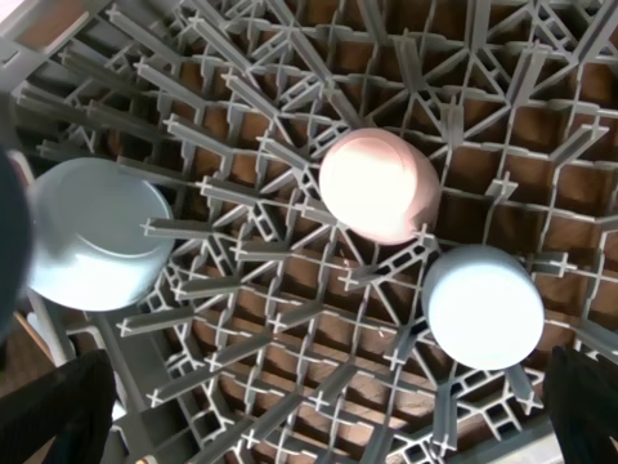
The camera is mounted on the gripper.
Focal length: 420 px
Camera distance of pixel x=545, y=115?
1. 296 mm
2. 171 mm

1.

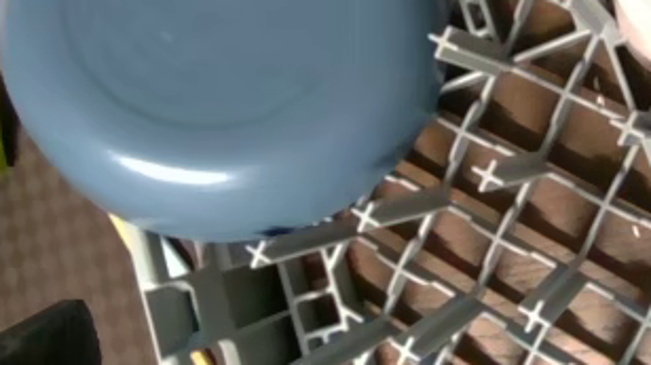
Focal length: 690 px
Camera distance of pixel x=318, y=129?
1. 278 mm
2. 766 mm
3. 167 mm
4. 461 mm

1.

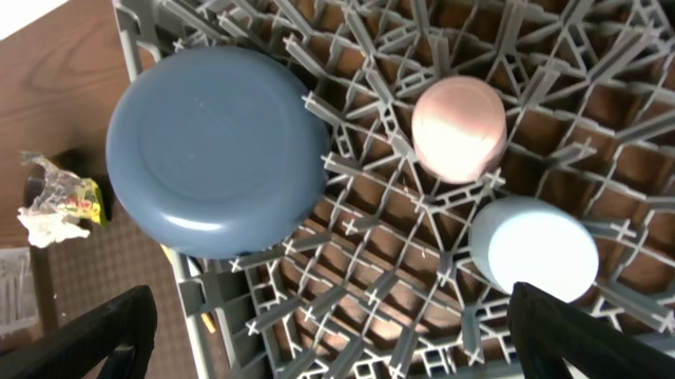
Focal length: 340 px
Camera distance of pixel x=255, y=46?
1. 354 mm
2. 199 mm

1.

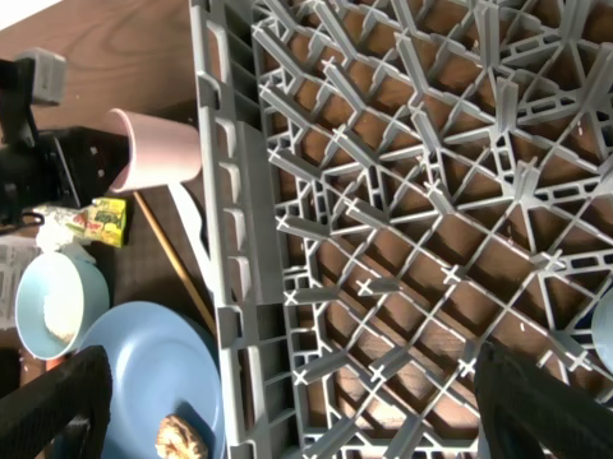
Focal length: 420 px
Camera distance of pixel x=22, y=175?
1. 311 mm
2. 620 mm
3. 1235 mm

1.

